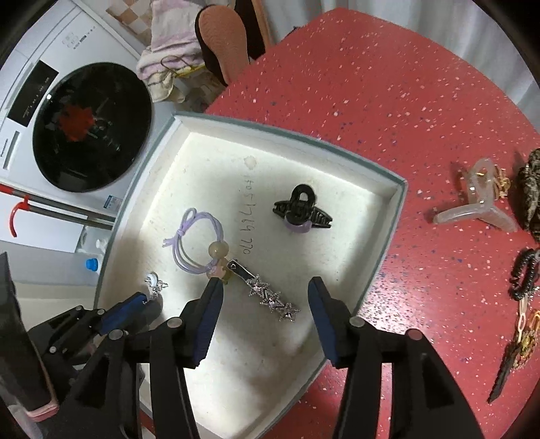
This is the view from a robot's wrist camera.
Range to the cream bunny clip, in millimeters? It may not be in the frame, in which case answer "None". None
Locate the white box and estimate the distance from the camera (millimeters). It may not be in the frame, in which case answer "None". (391, 216), 111 millimetres
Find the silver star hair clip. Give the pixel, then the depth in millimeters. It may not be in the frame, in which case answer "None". (270, 293), 146 millimetres
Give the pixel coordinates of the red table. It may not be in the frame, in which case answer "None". (388, 101)
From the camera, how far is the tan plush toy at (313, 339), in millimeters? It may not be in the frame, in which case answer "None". None
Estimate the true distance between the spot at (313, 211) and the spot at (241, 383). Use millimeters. about 150 millimetres
